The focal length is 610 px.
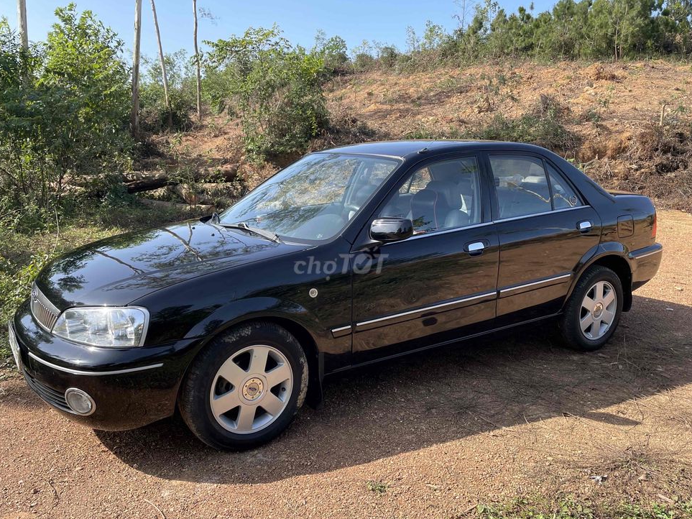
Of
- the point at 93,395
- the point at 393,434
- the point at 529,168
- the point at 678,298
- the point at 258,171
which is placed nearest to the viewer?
the point at 93,395

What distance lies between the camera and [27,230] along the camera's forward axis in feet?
30.6

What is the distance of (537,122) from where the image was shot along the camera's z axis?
1561cm

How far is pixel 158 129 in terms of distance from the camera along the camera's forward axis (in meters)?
21.3

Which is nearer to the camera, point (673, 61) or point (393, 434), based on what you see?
point (393, 434)

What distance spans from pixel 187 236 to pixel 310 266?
3.37 ft

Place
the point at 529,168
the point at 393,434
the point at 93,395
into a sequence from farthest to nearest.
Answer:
1. the point at 529,168
2. the point at 393,434
3. the point at 93,395

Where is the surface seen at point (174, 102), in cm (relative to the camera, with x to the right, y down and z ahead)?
(-629, -577, 2242)

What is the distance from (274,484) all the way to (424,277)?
5.22 feet

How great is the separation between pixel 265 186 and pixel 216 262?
4.74ft

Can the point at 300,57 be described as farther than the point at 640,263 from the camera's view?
Yes

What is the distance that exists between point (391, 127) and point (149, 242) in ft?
48.6

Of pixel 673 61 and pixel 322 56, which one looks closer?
pixel 322 56

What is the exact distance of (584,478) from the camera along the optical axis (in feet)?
10.6

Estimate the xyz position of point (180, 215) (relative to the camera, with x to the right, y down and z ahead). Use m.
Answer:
(-3.06, -0.81, 11.23)

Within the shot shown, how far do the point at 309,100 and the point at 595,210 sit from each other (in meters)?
11.2

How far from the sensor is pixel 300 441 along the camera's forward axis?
3543 millimetres

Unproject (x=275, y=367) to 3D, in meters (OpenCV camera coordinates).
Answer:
(-0.40, 0.61, 3.44)

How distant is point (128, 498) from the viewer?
2997 millimetres

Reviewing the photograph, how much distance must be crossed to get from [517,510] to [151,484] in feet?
5.99

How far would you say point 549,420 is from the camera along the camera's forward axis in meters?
3.86

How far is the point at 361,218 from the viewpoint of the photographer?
3.83 meters

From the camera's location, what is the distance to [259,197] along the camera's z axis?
15.3 ft
